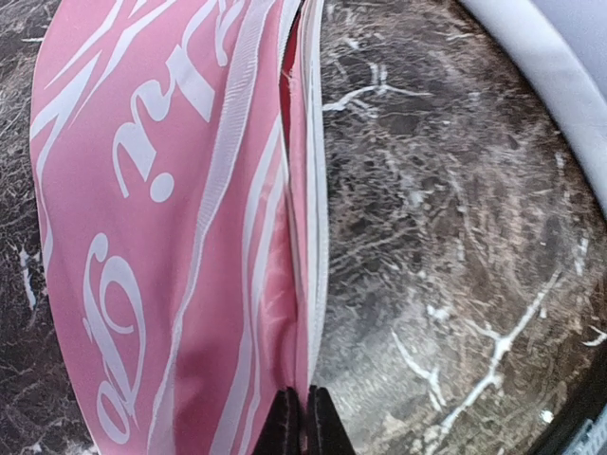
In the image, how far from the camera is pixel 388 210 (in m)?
0.206

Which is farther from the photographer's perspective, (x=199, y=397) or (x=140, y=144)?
(x=140, y=144)

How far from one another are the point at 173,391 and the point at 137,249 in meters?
0.082

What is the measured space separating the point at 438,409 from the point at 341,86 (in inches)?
9.39

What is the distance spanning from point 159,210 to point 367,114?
0.154 meters

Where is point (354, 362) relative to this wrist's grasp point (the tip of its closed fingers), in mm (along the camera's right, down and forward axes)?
(33, 26, 89)

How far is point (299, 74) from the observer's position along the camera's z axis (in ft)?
0.496

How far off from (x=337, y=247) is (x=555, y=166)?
0.841 ft

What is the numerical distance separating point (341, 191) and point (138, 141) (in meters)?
0.132

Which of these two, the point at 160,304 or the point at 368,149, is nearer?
the point at 160,304

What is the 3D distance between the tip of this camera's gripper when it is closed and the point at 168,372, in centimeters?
9.9

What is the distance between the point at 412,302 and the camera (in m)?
0.195

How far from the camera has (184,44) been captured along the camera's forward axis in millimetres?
198

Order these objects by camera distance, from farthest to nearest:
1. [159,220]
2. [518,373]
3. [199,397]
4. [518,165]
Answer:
[518,165]
[518,373]
[159,220]
[199,397]

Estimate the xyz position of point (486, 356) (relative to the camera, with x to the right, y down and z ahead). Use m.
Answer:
(0.138, 0.093, 0.196)

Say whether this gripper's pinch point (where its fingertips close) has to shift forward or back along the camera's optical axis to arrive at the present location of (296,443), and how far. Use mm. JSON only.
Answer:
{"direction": "back", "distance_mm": 27}

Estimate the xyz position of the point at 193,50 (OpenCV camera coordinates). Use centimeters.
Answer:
(-7.2, -12.5, 19.8)

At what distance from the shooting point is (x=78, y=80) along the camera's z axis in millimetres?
180

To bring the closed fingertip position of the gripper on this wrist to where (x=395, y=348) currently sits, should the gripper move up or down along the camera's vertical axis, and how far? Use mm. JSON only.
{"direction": "down", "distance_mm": 20}

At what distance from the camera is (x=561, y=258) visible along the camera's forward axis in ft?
0.754

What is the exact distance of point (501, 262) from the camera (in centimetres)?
21.5

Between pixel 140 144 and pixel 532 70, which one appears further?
pixel 532 70

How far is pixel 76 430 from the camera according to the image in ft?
0.463

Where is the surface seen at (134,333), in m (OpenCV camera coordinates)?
(-0.090, 0.058, 0.160)

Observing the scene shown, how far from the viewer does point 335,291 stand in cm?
18.8

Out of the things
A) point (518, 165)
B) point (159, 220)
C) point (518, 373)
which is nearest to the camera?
point (159, 220)

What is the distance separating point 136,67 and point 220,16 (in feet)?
0.235
